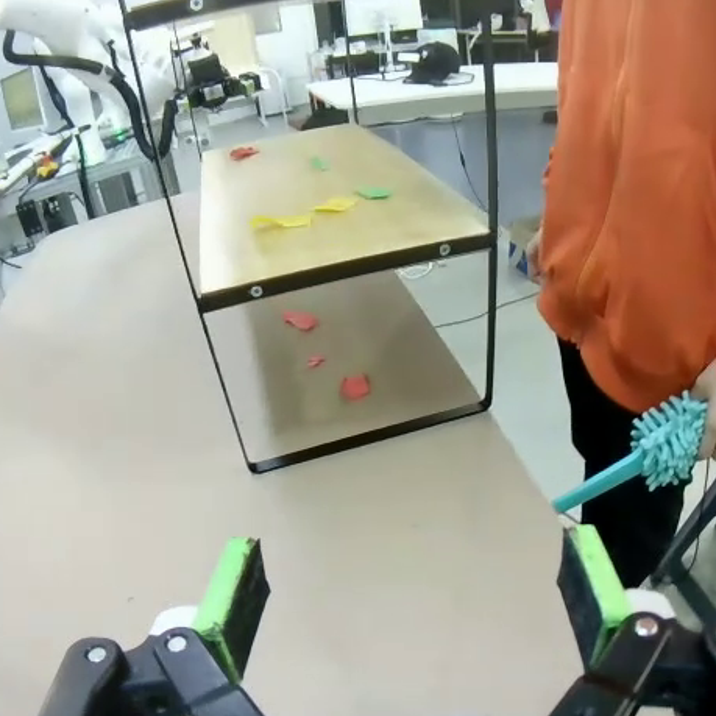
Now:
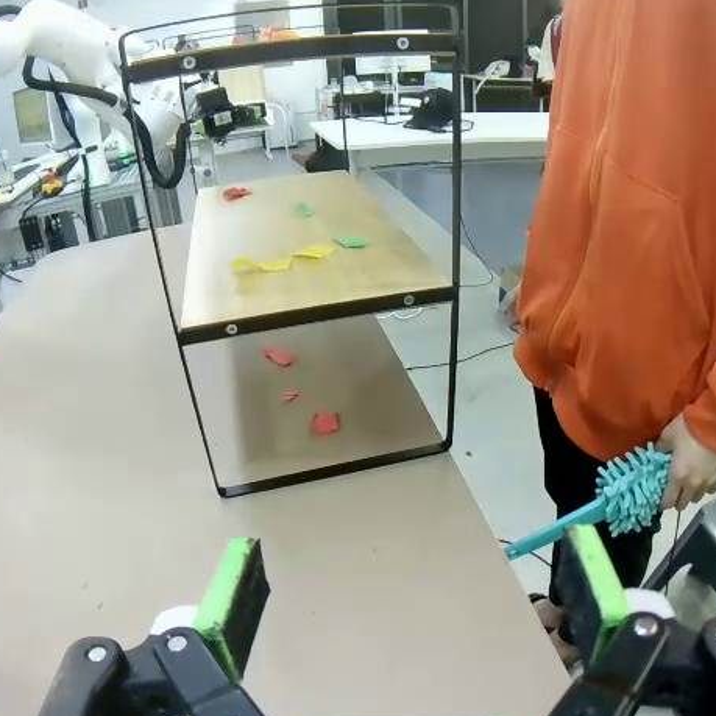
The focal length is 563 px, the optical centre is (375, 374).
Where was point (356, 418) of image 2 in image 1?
[388, 381]
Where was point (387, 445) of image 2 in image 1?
[422, 406]
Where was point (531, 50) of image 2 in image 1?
[523, 2]
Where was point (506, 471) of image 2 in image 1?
[526, 427]
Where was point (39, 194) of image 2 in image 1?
[35, 178]
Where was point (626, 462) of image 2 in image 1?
[661, 413]
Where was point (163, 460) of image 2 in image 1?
[186, 438]
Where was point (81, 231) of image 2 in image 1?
[80, 211]
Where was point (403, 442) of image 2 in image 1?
[440, 403]
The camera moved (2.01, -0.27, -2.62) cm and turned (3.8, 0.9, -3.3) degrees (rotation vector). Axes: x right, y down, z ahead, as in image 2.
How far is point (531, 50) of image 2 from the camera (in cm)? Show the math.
Match in image 1: (523, 2)
Lens distortion: too large to triangulate
Estimated depth ≈ 431.4 cm
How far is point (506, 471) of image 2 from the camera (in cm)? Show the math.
Match in image 1: (526, 427)
Lens distortion: small
With the camera's turn undone = (526, 427) rotated by (-3.8, -0.9, 3.3) degrees = (513, 473)
Parallax in x = 513 - 506 = 7 px, too small to triangulate
Estimated depth ≈ 166.2 cm
